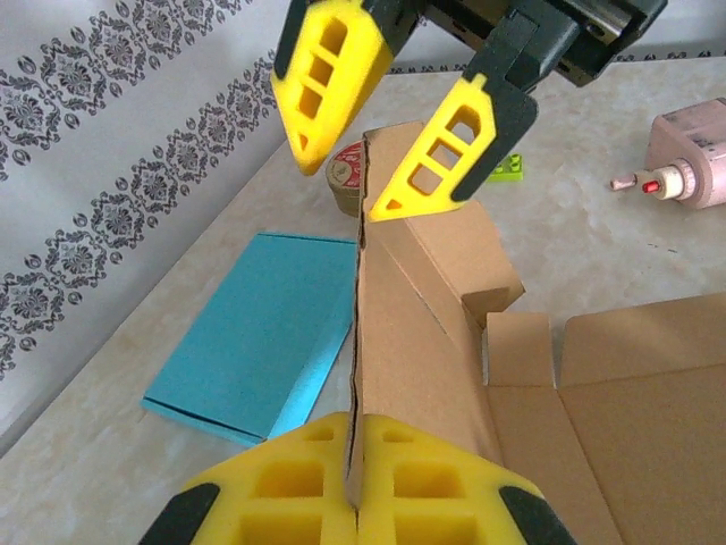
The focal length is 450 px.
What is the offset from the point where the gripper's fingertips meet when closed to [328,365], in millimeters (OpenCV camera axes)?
(-23, 37, 268)

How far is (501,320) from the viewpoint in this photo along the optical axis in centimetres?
31.4

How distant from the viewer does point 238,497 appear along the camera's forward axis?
61 millimetres

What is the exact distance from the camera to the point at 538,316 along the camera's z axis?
0.312 meters

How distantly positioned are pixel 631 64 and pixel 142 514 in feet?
2.305

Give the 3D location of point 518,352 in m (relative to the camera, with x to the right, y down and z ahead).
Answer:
(0.113, 0.053, 0.308)

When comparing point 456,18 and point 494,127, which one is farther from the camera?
point 456,18

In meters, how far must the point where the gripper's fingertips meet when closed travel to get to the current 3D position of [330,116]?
0.112

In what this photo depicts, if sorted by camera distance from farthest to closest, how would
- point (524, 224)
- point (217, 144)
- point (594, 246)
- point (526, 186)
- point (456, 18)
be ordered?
point (217, 144) > point (526, 186) > point (524, 224) > point (594, 246) > point (456, 18)

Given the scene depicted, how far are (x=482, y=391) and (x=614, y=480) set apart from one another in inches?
3.39

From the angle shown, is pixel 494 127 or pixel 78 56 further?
pixel 78 56

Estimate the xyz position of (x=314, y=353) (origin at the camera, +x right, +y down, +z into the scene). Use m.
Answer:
(-0.032, 0.060, 0.350)

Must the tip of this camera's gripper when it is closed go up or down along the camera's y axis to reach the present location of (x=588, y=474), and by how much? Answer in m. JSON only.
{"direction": "down", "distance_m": 0.080}

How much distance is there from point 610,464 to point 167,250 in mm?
497

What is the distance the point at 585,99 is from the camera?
0.524m

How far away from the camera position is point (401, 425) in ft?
0.282

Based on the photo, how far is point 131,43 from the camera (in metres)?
0.470

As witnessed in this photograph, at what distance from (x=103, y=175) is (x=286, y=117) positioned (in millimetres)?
396

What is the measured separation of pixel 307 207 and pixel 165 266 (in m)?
0.190

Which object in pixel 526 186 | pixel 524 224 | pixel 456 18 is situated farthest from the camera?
pixel 526 186

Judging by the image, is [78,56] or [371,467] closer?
[371,467]

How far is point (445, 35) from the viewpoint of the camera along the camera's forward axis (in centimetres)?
70.8

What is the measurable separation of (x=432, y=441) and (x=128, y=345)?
45.1cm

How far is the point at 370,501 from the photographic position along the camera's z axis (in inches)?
2.37

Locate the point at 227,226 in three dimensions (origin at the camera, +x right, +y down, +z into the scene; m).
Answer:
(-0.158, -0.061, 0.550)

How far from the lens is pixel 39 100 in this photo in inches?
16.07

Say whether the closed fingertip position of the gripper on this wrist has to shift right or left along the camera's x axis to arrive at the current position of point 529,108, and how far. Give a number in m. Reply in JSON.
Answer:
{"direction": "right", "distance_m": 0.050}
